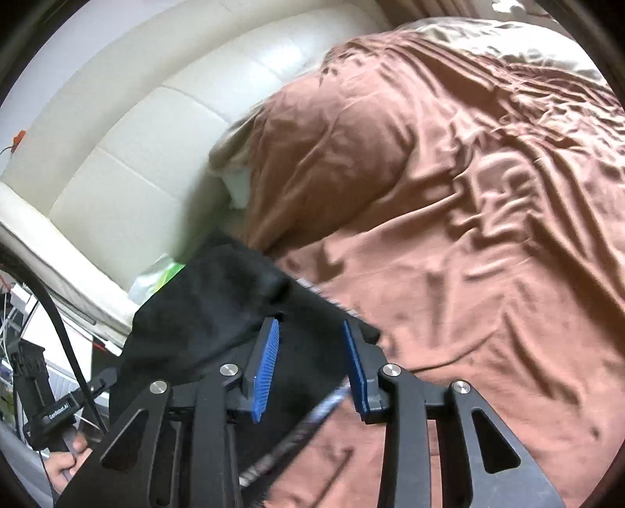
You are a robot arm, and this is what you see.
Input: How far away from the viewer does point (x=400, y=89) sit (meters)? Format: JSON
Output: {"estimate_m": 0.273}
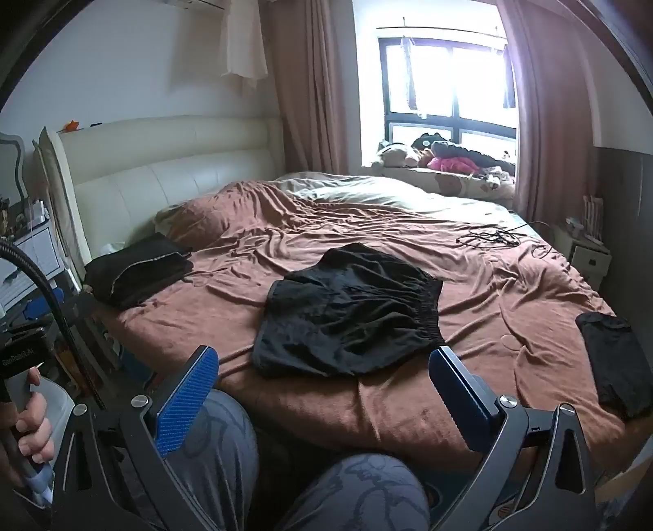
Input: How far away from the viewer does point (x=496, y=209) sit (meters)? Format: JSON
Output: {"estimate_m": 1.313}
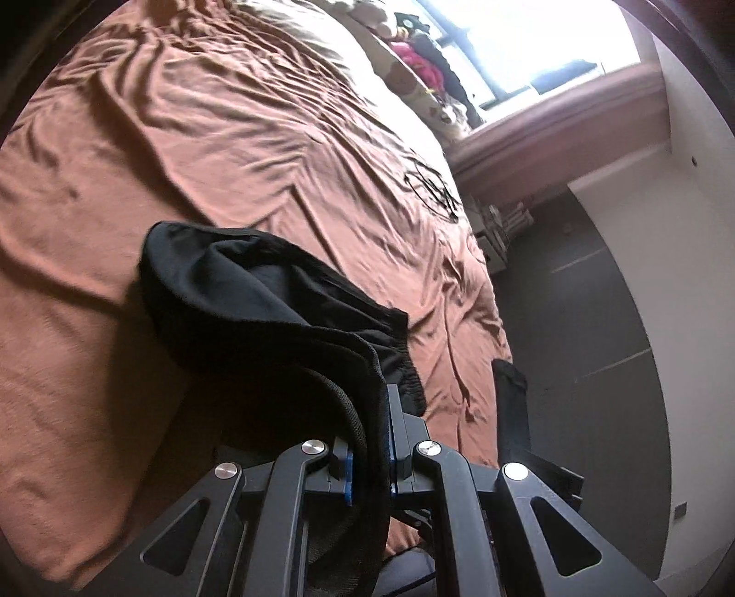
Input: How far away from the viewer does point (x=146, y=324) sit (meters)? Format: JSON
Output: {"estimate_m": 0.163}
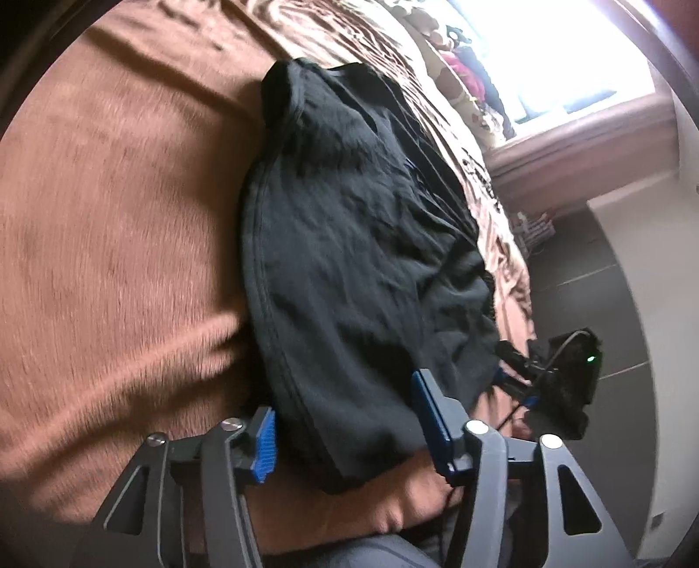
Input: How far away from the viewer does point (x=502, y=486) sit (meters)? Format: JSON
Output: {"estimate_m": 0.048}
